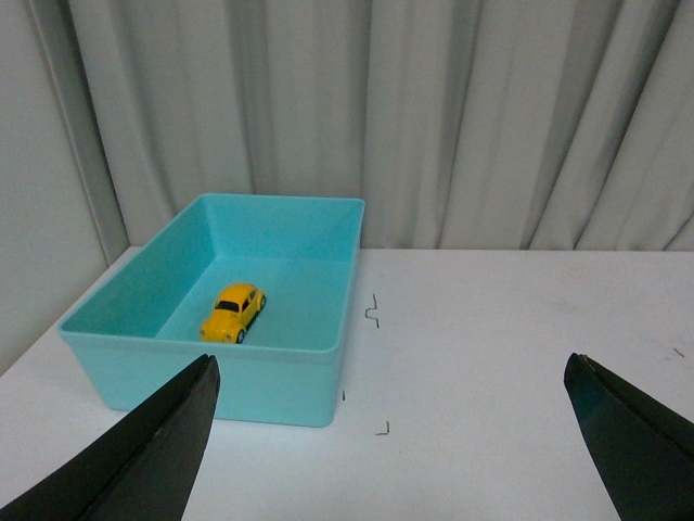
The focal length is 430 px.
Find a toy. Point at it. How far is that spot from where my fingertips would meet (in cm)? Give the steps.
Where the fingertips would meet: at (384, 358), depth: about 10.2 cm
Toy: at (240, 303), depth: about 47.4 cm
Forward = object depth - fingertip depth = 47.4 - 10.2 = 37.2 cm
Right of the fingertips: about -12.5 cm
Down from the fingertips: about 1.9 cm
Total distance = sqrt(forward^2 + right^2 + down^2) = sqrt(37.2^2 + (-12.5)^2 + 1.9^2) = 39.3 cm
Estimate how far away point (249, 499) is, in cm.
34.0
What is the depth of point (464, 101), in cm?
54.8
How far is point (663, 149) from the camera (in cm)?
56.7
